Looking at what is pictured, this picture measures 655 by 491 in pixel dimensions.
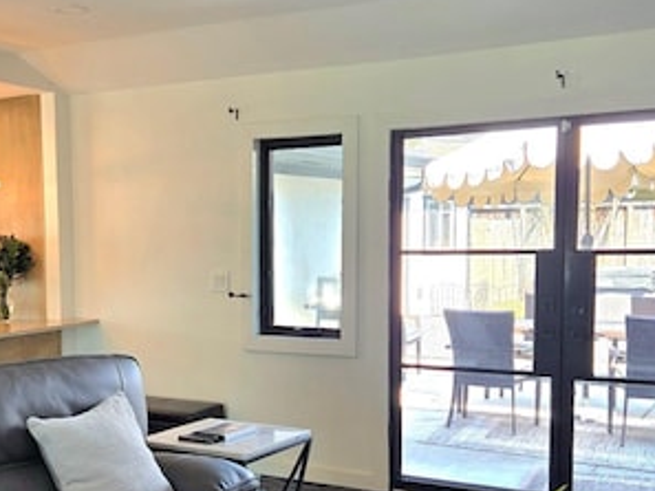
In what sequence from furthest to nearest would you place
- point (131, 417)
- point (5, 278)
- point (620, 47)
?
point (5, 278), point (620, 47), point (131, 417)

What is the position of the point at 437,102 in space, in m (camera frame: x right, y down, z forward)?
(0.58, -0.77, 4.88)

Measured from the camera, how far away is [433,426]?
16.4 ft

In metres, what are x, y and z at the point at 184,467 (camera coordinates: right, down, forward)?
(-0.54, 0.84, 3.12)

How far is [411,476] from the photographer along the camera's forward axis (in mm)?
4985

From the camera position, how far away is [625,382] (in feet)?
15.1

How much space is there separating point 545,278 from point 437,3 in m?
1.53

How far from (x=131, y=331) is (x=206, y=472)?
2.78m

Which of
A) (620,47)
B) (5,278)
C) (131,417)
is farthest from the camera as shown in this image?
(5,278)

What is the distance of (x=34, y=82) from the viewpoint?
550cm

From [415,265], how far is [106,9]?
220 centimetres

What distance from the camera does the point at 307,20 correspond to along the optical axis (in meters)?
4.71

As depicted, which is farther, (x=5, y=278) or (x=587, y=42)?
(x=5, y=278)

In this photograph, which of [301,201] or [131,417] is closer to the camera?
[131,417]

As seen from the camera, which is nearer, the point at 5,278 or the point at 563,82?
the point at 563,82

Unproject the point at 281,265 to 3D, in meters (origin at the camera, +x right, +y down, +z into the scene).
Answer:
(-0.30, 0.13, 5.34)

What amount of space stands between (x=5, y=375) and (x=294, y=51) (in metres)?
2.77

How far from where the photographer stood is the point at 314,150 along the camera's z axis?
5.23 m

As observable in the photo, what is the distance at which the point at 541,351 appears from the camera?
4.74 metres

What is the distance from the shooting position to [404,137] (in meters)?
5.01

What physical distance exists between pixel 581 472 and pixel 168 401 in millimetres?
2468

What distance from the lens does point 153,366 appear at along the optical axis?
5.64 meters

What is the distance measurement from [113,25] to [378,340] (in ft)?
7.65
